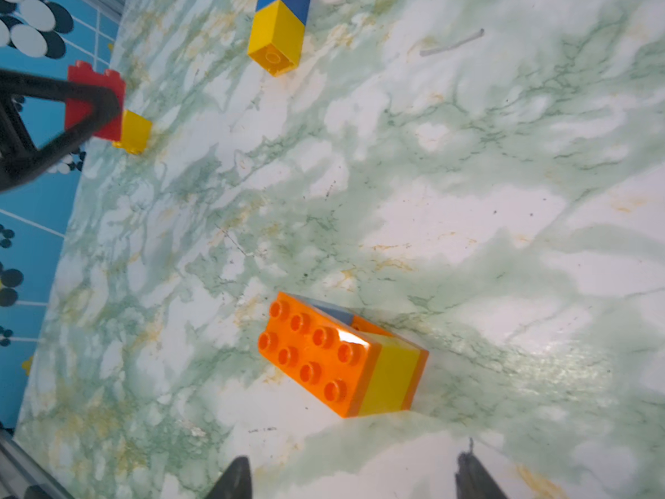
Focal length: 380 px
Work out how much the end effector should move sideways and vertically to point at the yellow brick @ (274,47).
Left 2.5 inches, then up 3.8 inches.
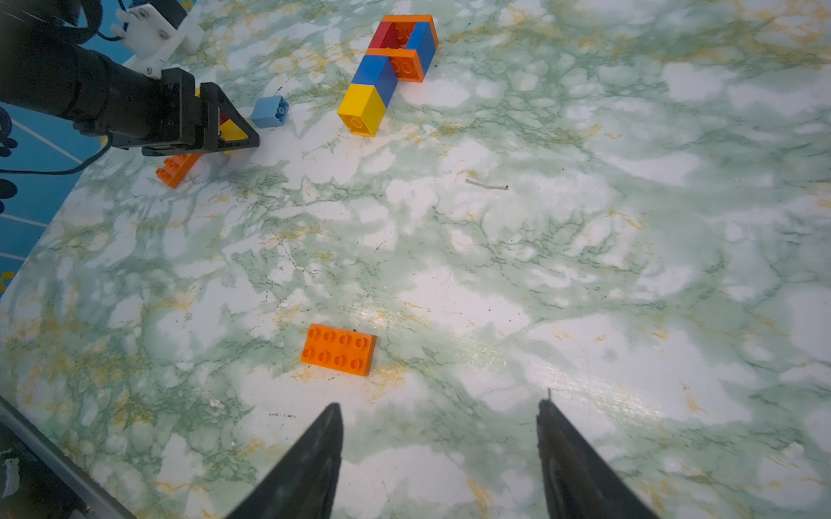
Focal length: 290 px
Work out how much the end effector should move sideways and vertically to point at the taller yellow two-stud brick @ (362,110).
Left 3.2 inches, then up 3.1 inches.
